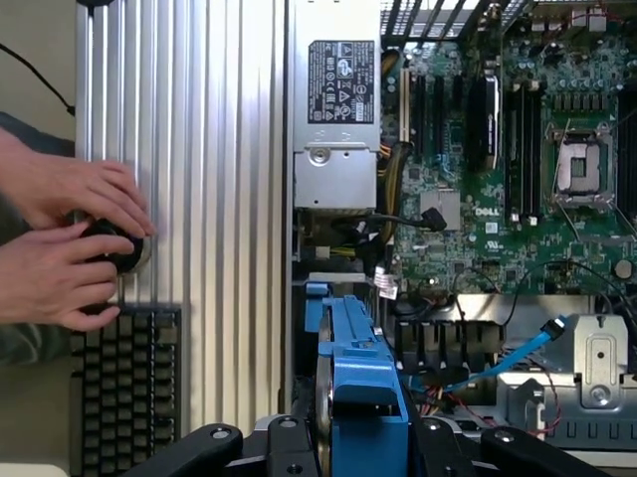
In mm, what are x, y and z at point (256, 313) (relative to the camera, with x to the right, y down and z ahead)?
(-75, 86, 476)

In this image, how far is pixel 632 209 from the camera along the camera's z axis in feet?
1.430

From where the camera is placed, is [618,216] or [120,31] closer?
[618,216]

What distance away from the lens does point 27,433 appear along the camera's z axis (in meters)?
0.529

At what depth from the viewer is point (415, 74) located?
438 millimetres

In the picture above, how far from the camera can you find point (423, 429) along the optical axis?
0.316 feet

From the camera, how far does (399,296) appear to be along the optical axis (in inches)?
17.74

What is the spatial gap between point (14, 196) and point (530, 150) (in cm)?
55.8

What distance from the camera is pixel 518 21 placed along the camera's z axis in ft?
1.410

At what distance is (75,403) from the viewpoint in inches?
17.56

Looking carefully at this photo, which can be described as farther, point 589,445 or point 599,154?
point 599,154

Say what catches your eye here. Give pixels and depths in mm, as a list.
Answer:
- keyboard (125, 392): 442 mm

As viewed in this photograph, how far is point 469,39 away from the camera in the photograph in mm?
435

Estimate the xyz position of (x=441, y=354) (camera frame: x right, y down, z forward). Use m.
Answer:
(0.118, 0.106, 0.372)

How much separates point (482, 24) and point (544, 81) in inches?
3.71

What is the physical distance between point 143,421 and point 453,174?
450 millimetres

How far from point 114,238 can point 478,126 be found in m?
0.392

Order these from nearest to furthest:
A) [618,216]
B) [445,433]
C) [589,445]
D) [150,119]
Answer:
[445,433]
[589,445]
[618,216]
[150,119]
